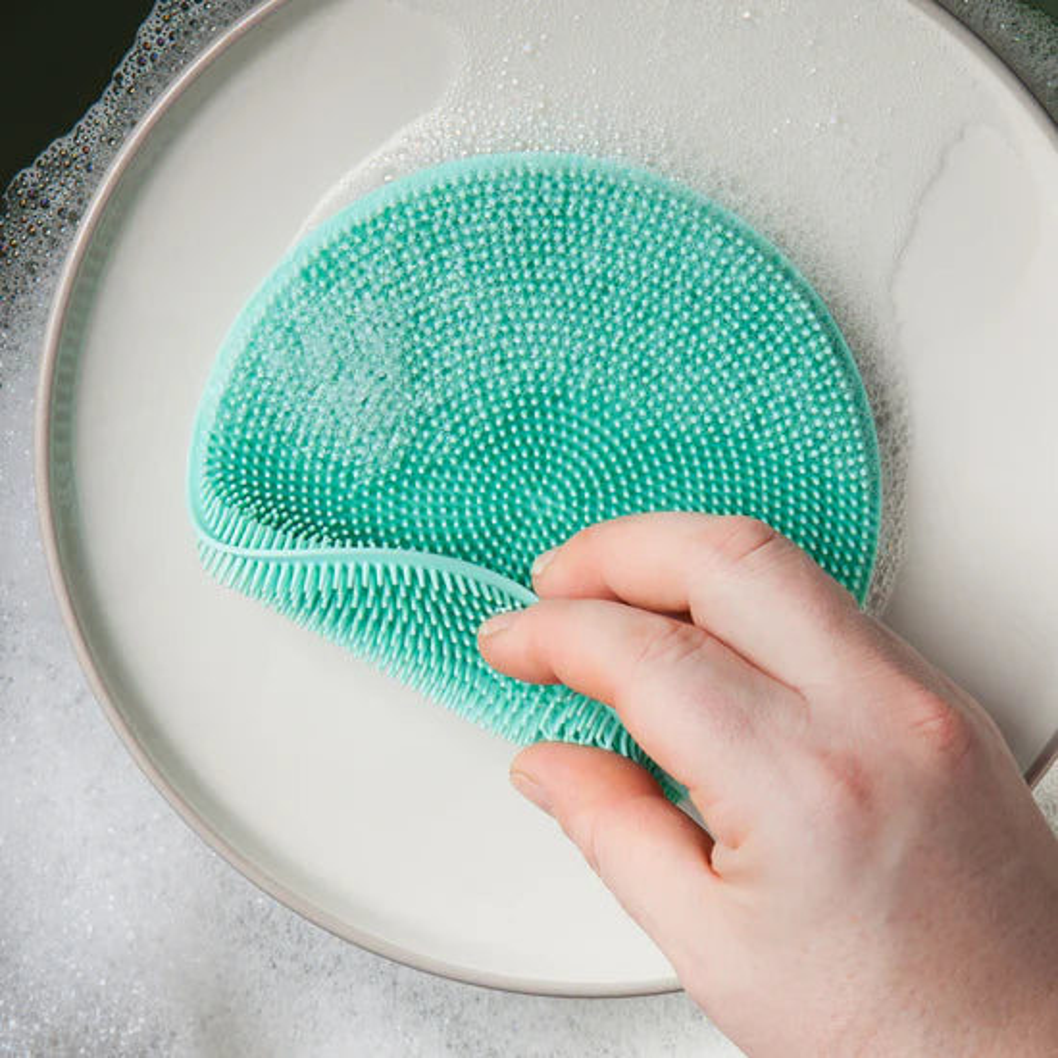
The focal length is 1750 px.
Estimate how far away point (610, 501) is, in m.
0.319
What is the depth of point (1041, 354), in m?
0.320
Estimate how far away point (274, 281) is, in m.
0.322
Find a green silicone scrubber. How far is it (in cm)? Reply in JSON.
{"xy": [514, 414], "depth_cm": 32.1}
